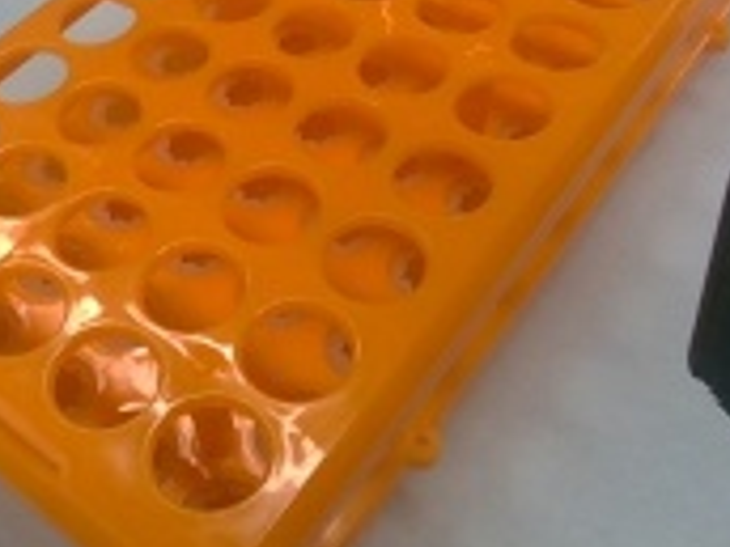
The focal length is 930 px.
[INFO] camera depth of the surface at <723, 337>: 9.2 cm
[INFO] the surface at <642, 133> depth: 22.6 cm
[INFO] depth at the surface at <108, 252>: 16.6 cm
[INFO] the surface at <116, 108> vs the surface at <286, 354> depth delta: 3.3 cm
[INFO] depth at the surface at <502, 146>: 17.9 cm
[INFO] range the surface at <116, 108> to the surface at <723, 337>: 13.5 cm
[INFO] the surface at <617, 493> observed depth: 19.4 cm
